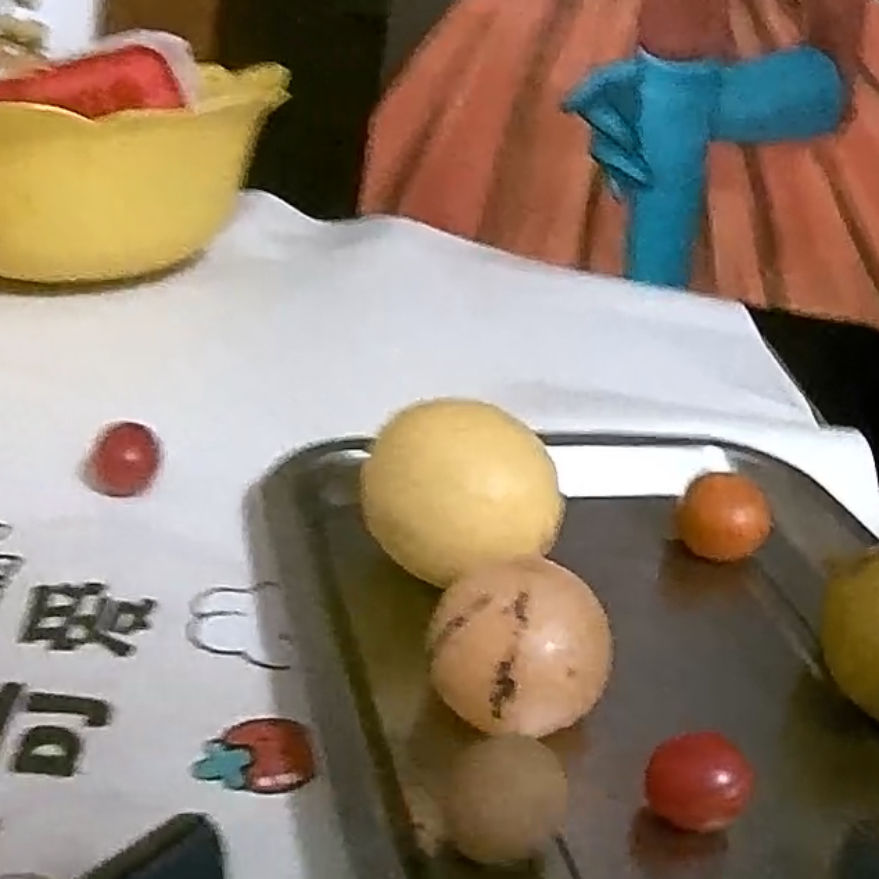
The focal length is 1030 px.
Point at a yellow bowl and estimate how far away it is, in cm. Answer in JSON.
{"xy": [49, 194], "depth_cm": 40.8}
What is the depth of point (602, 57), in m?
0.792
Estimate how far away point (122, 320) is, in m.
0.444
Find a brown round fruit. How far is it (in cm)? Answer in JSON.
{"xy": [519, 632], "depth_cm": 24.3}
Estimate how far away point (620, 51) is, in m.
0.791
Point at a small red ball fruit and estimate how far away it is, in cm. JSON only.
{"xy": [696, 777], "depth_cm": 23.3}
